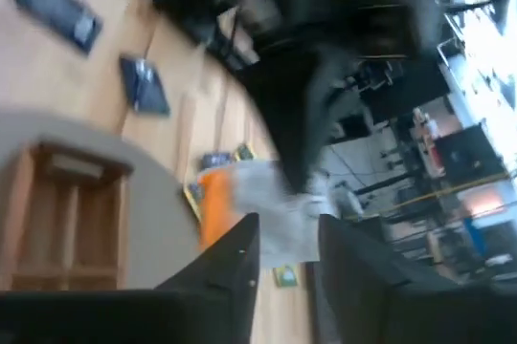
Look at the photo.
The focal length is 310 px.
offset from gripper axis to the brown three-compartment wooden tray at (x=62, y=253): left 17 centimeters, down 9 centimeters
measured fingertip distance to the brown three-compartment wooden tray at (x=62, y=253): 21 centimeters
